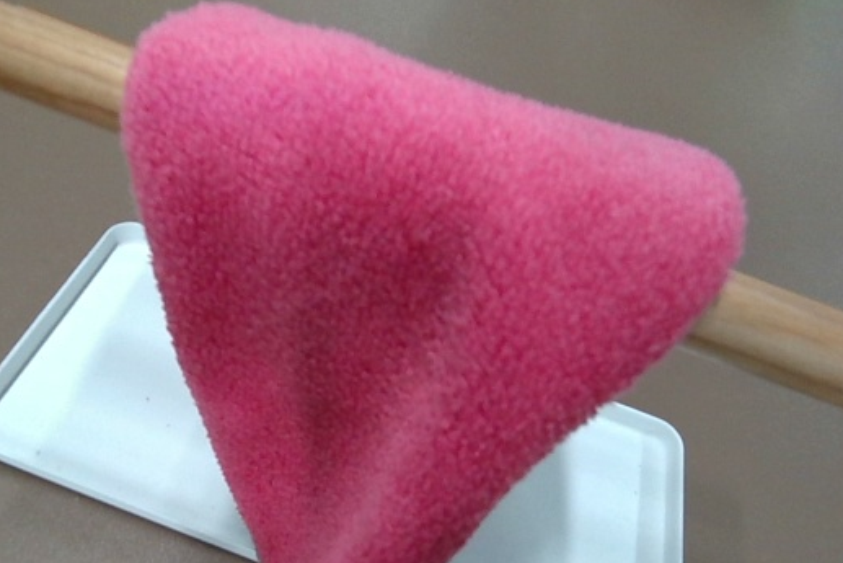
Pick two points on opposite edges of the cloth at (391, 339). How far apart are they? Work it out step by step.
Actual span ≈ 10.0 cm
Opposite edges: (184, 376), (725, 281)
Span in the image = √((725 - 184)² + (376 - 281)²) = 549 px
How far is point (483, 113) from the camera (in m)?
0.097
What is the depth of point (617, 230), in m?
0.094
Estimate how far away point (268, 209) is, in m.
0.102
